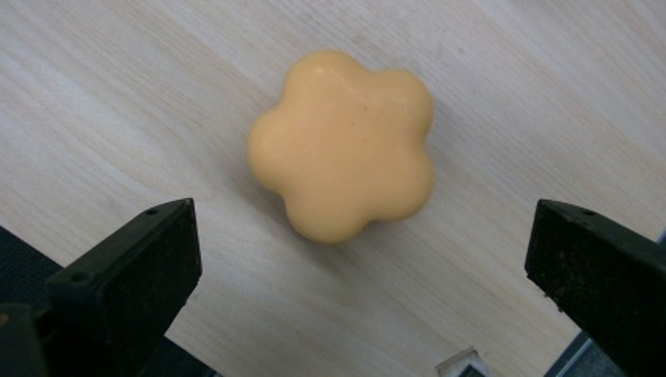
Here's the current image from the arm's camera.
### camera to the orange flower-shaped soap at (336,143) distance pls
Approximately 10.6 centimetres.

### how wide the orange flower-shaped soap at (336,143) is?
Approximately 5.6 centimetres.

